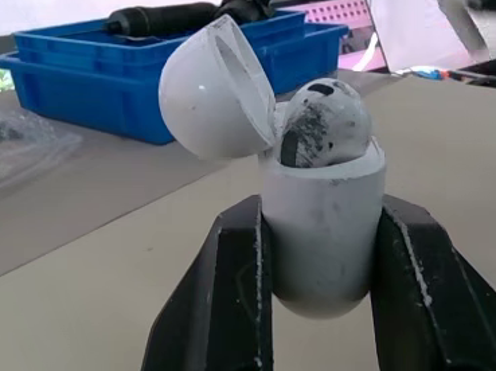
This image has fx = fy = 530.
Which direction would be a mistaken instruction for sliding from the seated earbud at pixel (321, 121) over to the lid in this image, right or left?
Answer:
right
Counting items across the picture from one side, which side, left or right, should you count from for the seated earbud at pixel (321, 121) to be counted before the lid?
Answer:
right
